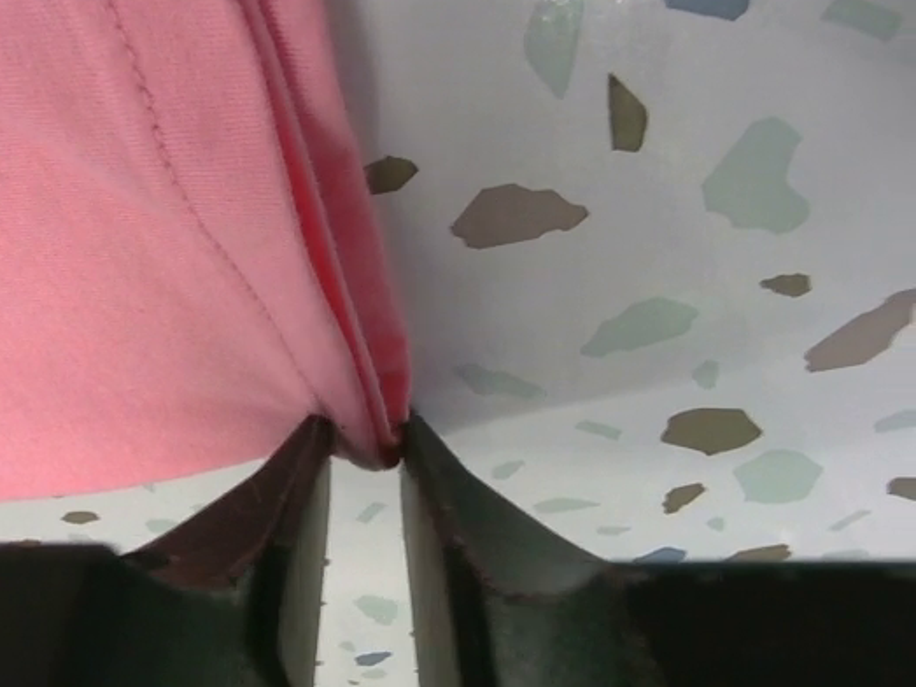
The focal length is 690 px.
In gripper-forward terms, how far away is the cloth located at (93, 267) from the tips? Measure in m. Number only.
0.005
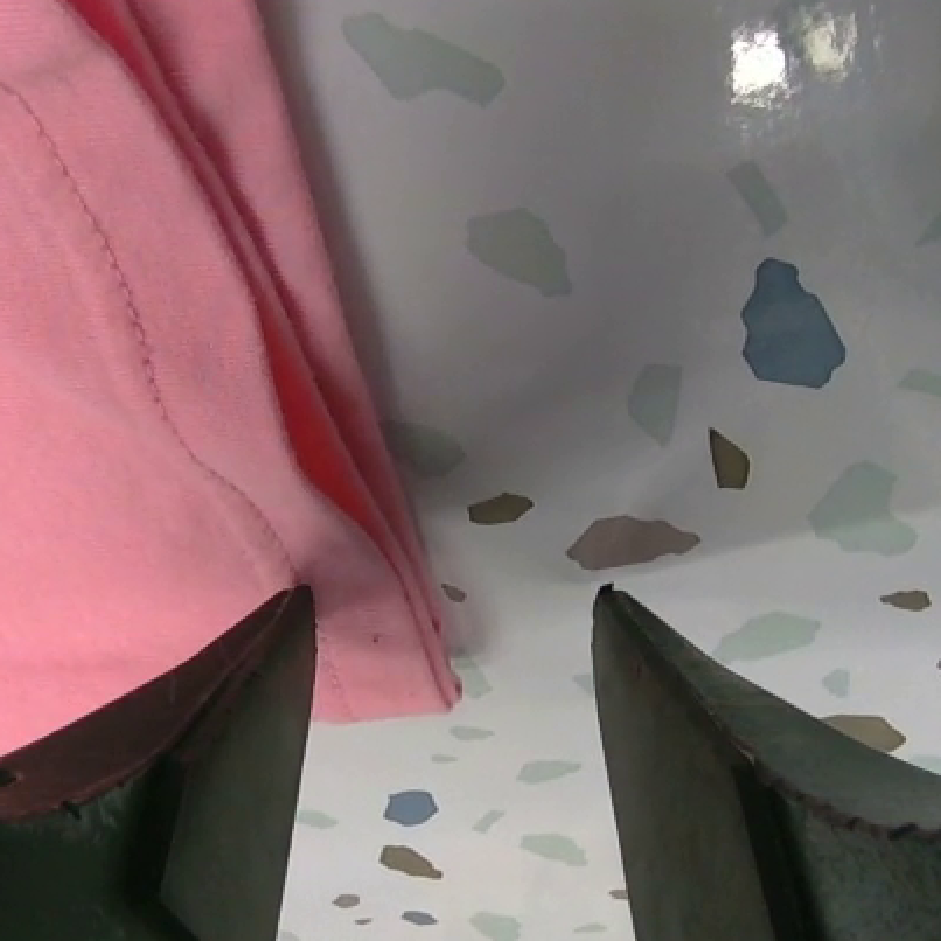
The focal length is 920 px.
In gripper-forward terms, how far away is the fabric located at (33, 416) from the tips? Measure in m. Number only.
0.014
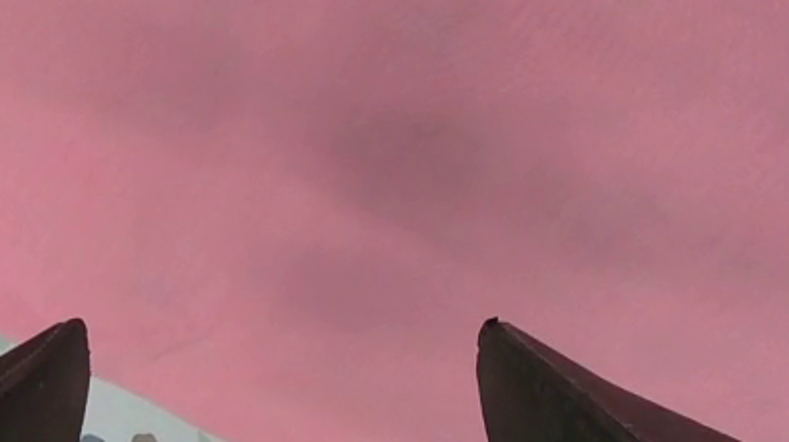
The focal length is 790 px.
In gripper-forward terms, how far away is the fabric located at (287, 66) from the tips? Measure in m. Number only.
0.074
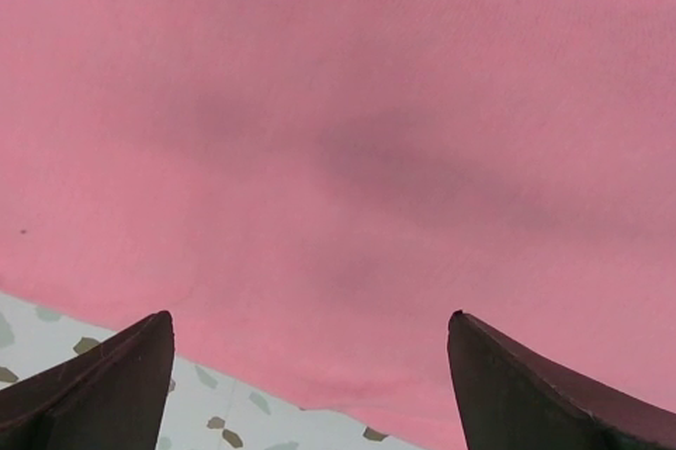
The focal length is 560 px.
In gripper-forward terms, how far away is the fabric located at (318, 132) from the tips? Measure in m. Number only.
0.080
